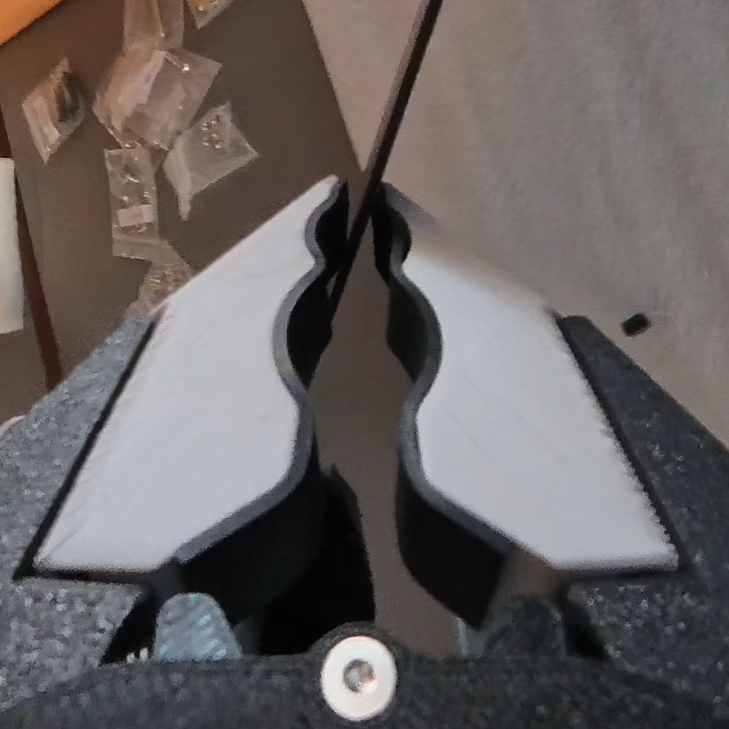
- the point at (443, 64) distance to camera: 9.7 inches
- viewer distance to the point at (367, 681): 2.4 inches
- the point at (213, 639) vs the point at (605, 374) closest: the point at (213, 639)
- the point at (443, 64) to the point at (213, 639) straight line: 9.4 inches
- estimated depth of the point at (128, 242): 15.0 inches
